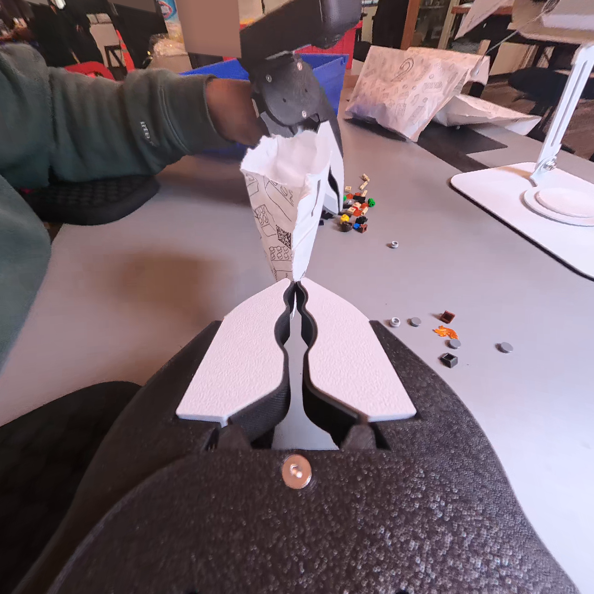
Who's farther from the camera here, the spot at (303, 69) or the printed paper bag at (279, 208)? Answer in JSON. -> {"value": "spot at (303, 69)"}
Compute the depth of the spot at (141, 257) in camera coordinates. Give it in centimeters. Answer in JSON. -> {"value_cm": 27.1}
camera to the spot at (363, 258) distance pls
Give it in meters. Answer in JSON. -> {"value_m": 0.257}
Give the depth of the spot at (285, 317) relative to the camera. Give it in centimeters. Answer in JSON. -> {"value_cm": 9.9}
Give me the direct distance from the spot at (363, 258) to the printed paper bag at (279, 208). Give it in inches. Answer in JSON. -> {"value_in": 6.5}
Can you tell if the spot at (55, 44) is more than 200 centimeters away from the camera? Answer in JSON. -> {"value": true}
